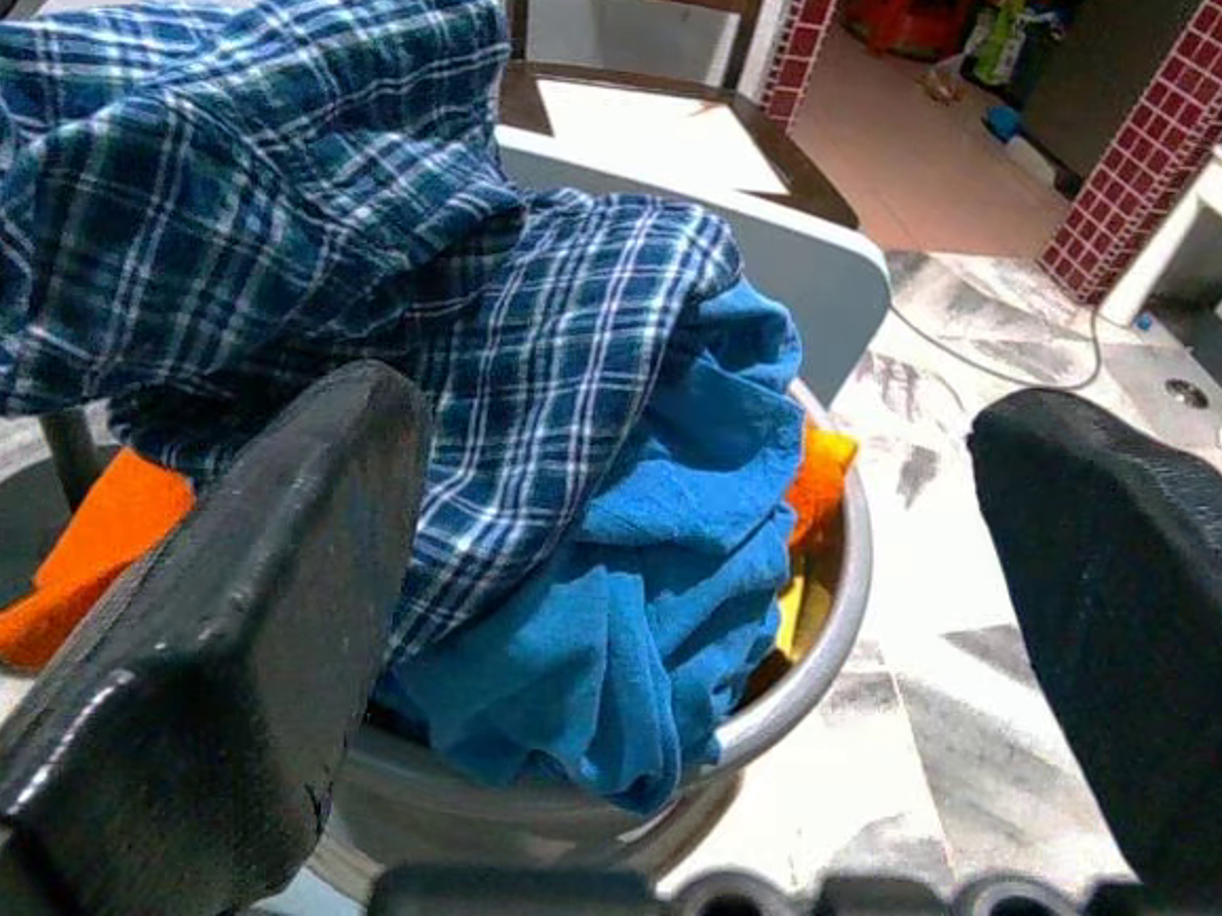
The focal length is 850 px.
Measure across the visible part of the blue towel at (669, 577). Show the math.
Actual size ~ 16.9 cm
Opposite edges: (494, 784), (801, 422)
Apparent size = sqrt((801 - 494)**2 + (784 - 422)**2) = 475 px
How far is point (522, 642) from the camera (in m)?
0.253
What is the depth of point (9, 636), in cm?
30.5
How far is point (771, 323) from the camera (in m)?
0.331
